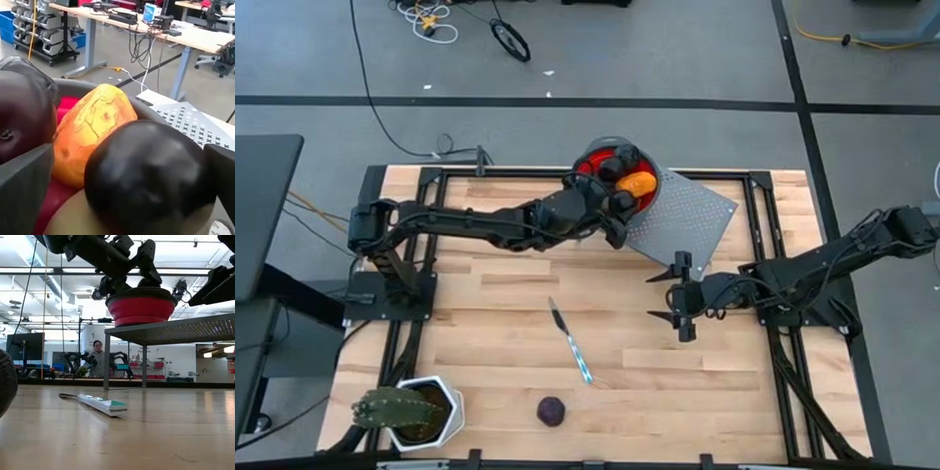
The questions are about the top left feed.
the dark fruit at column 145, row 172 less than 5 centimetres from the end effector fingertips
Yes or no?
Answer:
Yes.
